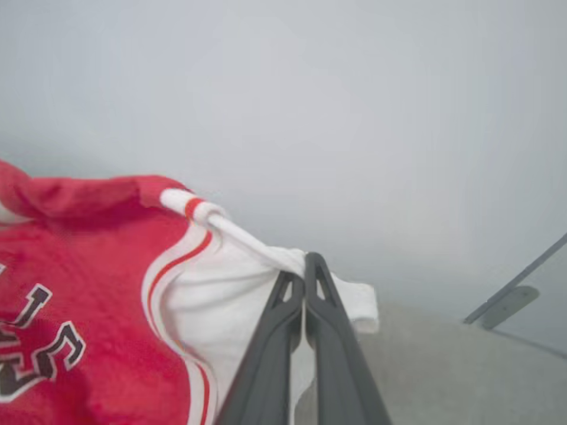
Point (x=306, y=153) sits 354 millimetres from the camera.
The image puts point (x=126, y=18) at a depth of 298 millimetres.
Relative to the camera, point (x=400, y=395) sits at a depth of 226 millimetres.
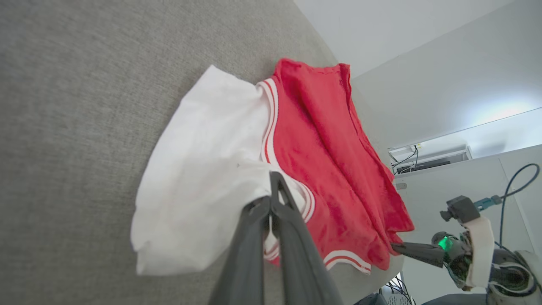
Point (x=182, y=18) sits 149 millimetres from the camera.
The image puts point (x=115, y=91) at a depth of 110 millimetres.
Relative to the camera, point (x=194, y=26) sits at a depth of 155 millimetres.
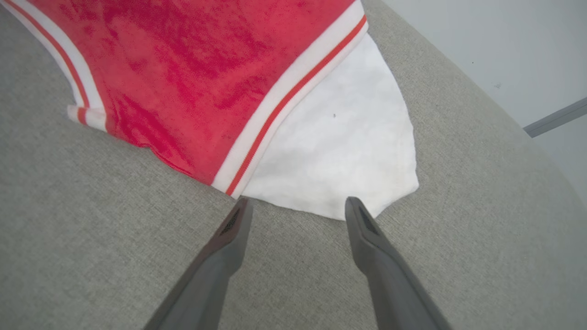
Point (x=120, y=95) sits 136 millimetres from the camera.
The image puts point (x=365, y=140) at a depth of 159 millimetres.
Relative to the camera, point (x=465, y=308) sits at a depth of 161 millimetres.
